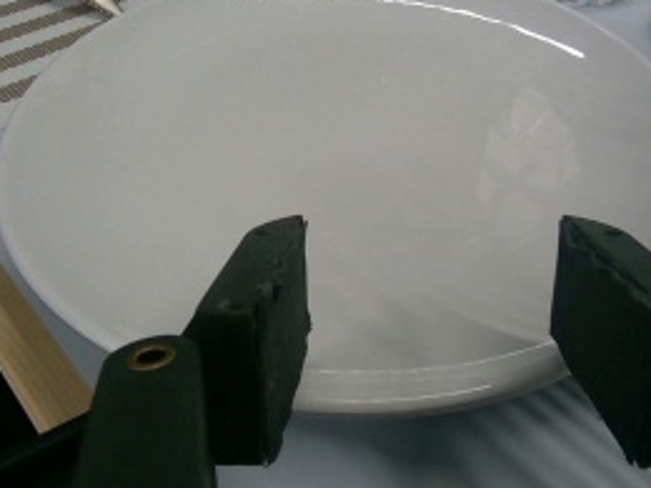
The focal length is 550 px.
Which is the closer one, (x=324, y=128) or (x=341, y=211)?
(x=341, y=211)

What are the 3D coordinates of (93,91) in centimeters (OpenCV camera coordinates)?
(-7.6, -5.1, 18.7)

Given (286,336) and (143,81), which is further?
(143,81)

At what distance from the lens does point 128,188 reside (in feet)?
0.55

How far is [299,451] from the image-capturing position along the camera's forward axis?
0.399 feet

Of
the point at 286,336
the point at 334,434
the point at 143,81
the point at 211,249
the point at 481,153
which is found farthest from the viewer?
the point at 143,81

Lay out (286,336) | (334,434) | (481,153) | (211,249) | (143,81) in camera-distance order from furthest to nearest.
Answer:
1. (143,81)
2. (481,153)
3. (211,249)
4. (334,434)
5. (286,336)

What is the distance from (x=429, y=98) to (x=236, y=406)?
151 millimetres

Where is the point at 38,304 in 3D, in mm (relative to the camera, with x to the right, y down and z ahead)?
(-75, 16, 152)

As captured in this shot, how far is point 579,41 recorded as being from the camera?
19.0cm

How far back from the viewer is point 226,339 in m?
0.07

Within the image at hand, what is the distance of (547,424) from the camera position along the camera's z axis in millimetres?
120

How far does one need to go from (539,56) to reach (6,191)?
17.8cm

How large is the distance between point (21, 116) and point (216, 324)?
0.13 m

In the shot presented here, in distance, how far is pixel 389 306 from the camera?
14.0cm

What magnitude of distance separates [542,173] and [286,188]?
3.16 inches

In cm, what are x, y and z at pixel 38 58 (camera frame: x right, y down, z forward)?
(-11.7, -7.6, 23.4)

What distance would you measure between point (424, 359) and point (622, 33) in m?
0.19

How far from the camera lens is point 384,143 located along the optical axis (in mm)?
182

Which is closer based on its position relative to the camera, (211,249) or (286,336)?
(286,336)

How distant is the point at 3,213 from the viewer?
0.14 metres

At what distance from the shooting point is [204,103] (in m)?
0.20

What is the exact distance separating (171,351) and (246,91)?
0.488 feet
